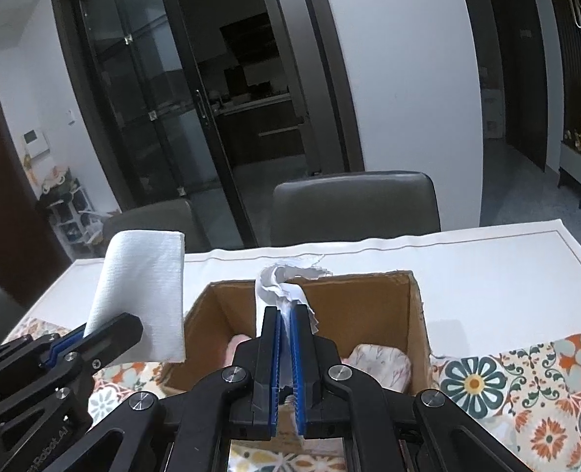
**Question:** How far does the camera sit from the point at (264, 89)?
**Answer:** 131.2in.

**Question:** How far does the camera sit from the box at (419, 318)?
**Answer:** 9.1in.

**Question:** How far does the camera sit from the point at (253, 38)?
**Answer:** 113.9in.

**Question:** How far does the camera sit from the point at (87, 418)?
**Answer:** 3.3in.

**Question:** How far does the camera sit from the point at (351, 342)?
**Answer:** 13.8in.

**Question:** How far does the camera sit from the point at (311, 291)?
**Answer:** 12.4in.

